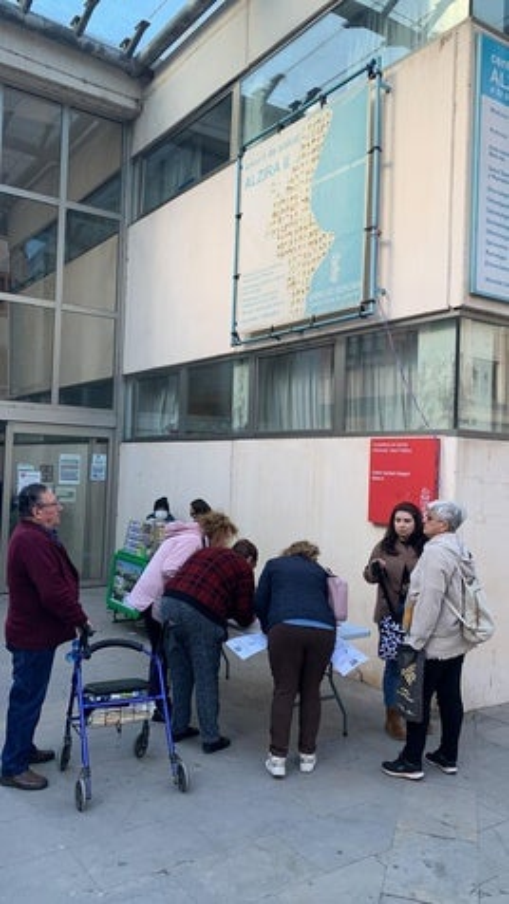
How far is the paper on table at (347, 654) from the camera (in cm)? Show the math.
Endpoints: (336, 636), (366, 662)
True span ≈ 22.9 cm
Span in the image = √((366 - 336)² + (662 - 636)²) = 40 px
Focal length ≈ 780 px
Depth = focal length × true span / span in the image = 780 × 22.9 / 40 = 446.6 cm
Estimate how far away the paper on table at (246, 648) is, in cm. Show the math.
Endpoints: (230, 651), (266, 638)
True span ≈ 22.4 cm
Span in the image = √((266 - 230)² + (651 - 638)²) = 38 px
Depth = focal length × true span / span in the image = 780 × 22.4 / 38 = 459.8 cm
